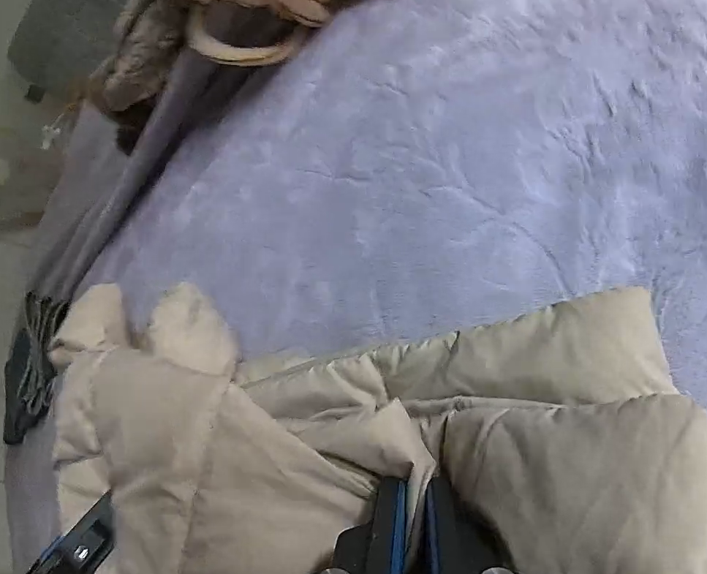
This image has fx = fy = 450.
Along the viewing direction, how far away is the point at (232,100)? 0.396 m
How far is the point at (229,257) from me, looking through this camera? 0.283 m
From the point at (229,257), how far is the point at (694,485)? 0.270 m
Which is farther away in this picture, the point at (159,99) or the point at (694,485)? The point at (159,99)
